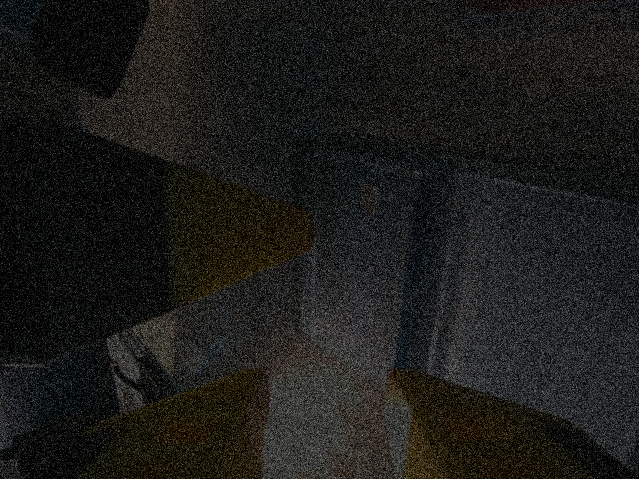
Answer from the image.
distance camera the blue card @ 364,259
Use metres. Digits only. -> 0.160
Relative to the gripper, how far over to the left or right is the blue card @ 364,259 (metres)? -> 0.016 to the right
